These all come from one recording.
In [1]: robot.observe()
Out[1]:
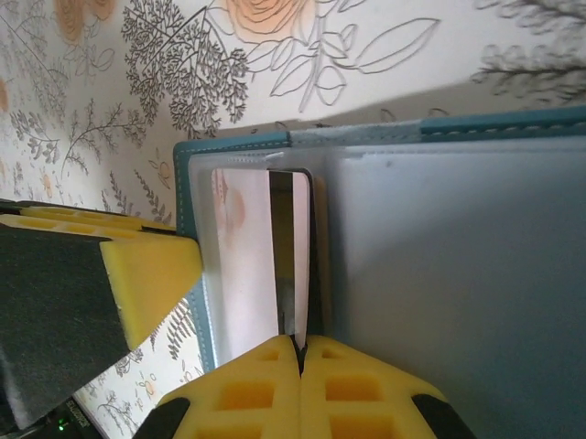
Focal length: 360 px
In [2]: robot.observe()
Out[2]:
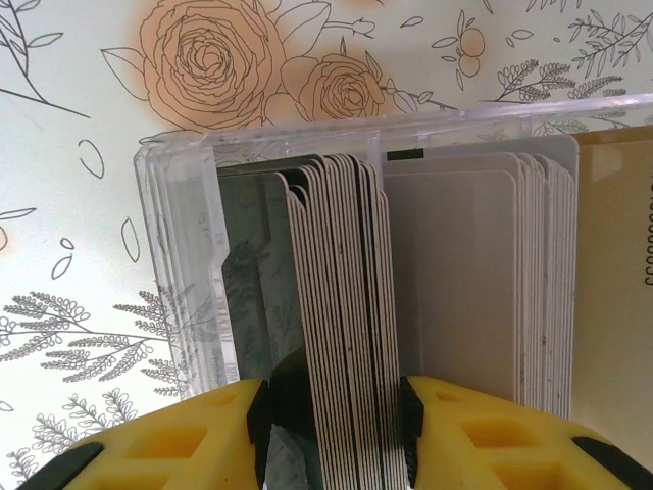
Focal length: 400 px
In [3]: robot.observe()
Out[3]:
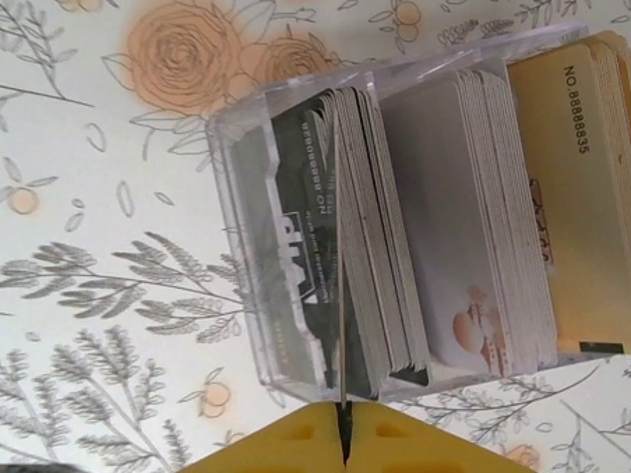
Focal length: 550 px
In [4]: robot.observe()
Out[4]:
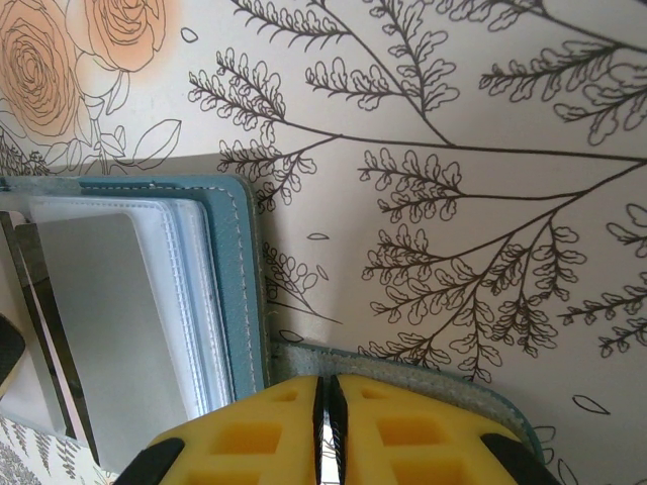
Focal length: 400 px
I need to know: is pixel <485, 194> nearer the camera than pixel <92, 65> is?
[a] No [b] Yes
b
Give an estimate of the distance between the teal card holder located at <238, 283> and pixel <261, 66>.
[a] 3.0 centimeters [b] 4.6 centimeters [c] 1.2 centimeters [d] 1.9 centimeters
b
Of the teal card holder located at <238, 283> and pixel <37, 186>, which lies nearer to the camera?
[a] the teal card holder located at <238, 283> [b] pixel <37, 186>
a
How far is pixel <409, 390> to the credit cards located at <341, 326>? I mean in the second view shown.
2.1 centimeters
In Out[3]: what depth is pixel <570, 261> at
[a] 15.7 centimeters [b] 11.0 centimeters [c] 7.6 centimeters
a
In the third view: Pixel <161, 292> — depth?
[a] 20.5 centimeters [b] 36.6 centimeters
a
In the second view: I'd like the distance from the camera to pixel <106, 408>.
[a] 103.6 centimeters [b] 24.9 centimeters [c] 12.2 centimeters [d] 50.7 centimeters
c
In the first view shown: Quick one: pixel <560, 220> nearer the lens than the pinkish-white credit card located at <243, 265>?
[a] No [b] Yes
b
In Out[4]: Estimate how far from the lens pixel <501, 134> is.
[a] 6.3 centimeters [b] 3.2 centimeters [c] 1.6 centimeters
a
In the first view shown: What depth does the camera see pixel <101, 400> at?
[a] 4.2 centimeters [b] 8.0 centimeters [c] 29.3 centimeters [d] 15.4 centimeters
c
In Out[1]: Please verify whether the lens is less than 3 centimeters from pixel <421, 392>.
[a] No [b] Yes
a
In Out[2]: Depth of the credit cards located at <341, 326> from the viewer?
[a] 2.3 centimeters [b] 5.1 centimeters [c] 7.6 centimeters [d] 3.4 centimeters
c
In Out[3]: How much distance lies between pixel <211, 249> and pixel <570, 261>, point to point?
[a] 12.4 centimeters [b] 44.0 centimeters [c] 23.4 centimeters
a
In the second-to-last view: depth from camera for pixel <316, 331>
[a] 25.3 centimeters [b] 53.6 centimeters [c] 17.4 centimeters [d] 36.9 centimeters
c
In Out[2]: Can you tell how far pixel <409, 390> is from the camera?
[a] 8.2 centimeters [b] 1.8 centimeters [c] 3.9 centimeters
a
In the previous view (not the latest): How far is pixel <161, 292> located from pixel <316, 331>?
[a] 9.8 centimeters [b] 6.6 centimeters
b
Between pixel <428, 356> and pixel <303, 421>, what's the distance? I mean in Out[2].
3.1 centimeters
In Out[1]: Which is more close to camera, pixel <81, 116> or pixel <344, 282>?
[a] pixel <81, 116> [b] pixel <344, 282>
b
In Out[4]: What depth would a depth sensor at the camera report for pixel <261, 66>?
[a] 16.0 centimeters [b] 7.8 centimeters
b
